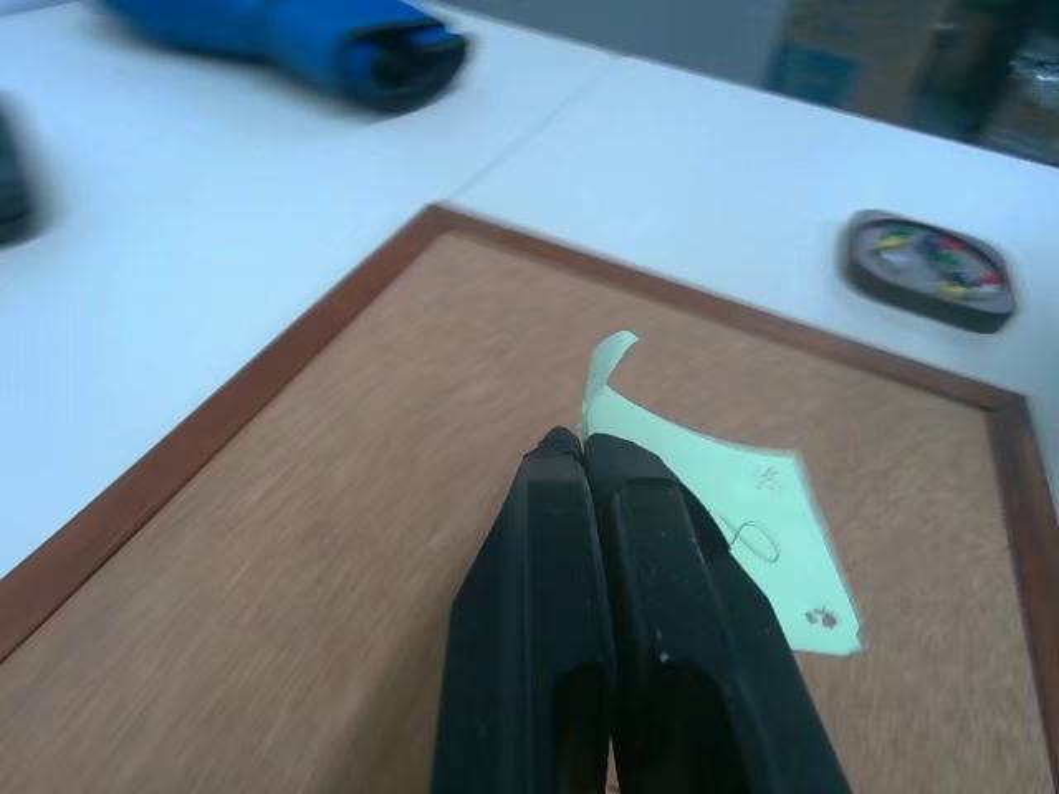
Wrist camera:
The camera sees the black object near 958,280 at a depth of 353 mm.
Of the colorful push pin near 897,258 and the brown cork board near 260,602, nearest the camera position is the brown cork board.
